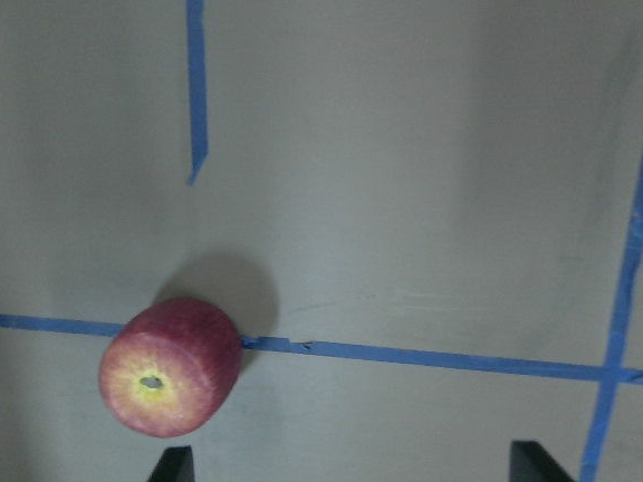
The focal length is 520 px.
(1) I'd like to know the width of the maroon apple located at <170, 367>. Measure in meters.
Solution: Just about 0.082 meters.
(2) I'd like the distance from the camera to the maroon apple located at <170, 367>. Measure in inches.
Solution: 10.8 inches from the camera.
